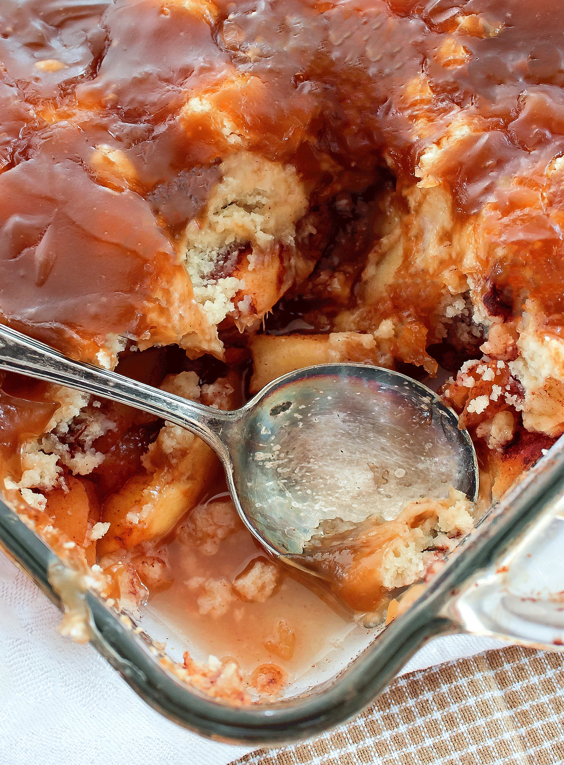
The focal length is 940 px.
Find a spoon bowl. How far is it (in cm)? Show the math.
Pixel: (342, 453)
Opposite edges: (228, 473), (464, 430)
Apparent span = √((464 - 228)² + (473 - 430)²) = 240 px
Actual span ≈ 5.8 cm
Depth = focal length × actual span / apparent span = 940 × 5.8 / 240 = 22.7 cm
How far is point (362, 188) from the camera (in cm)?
23.2
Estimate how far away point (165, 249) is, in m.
0.20
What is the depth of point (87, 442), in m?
0.22
